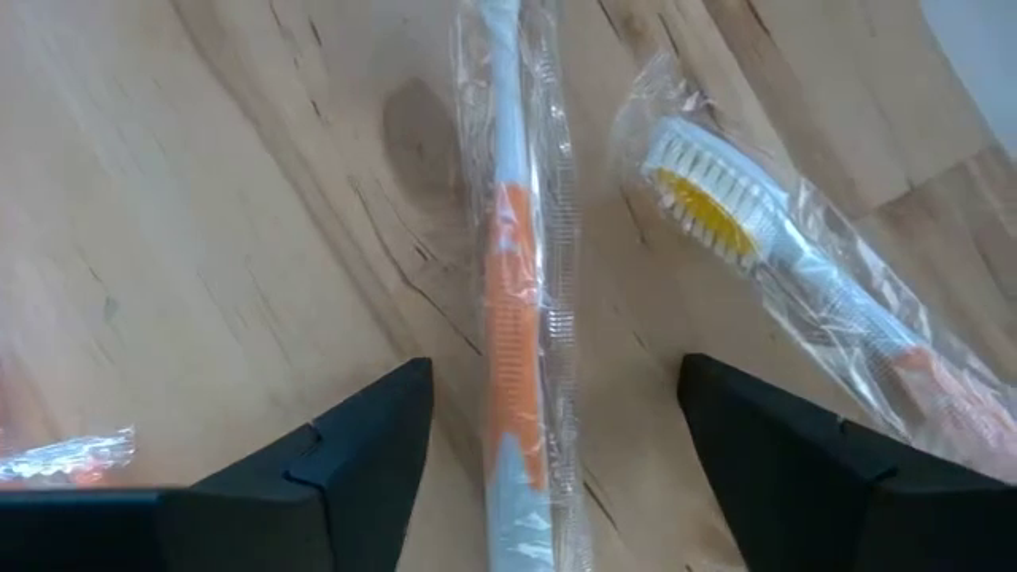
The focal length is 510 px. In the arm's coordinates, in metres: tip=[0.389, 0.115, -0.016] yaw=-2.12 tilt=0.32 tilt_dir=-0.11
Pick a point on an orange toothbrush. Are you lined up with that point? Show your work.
Orange toothbrush: at (512, 318)
Spot straight below the gripper: (568, 372)
Error right in the picture ≈ -0.010 m
Error up in the picture ≈ 0.013 m
Picture right, in the arm's axes = (cos(yaw), sin(yaw)) = (cos(-2.12), sin(-2.12)) = (-0.522, -0.853)
Picture up, in the arm's axes = (-sin(yaw), cos(yaw)) = (0.853, -0.522)
Move = error right × picture right + error up × picture up = -0.010 × (-0.522, -0.853) + 0.013 × (0.853, -0.522) = (0.016, 0.002) m
New position = tip + move = (0.389, 0.115) + (0.016, 0.002) = (0.405, 0.117) m
Length of the move = √(0.016² + 0.002²) = 0.016 m
Lined up (within 0.02 m)? 0.016 < 0.02, so yes
